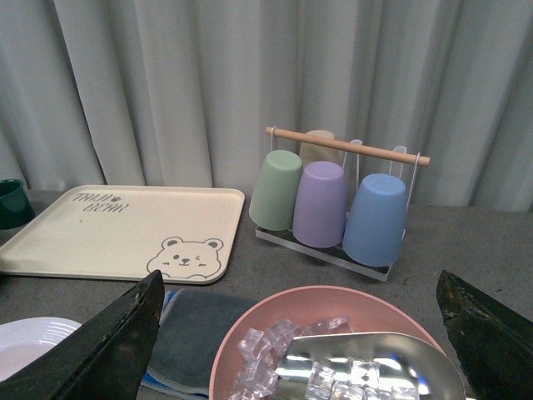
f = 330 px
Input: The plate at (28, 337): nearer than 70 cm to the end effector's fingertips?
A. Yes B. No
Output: A.
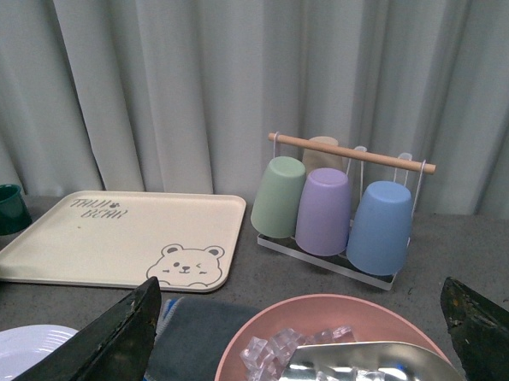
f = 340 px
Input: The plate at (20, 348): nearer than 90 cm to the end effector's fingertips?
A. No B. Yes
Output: B.
